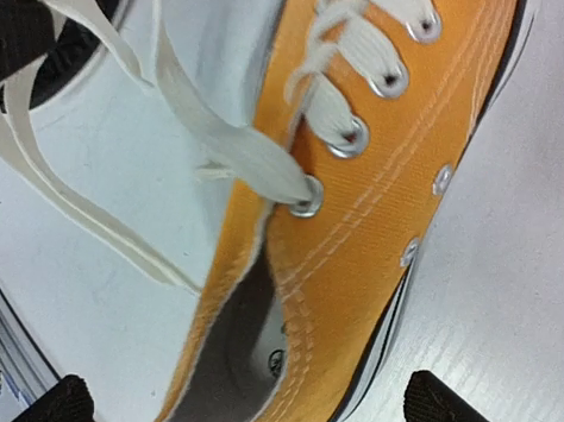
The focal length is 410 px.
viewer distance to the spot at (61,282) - 279 mm
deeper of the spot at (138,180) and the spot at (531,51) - the spot at (138,180)
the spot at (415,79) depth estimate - 87 mm
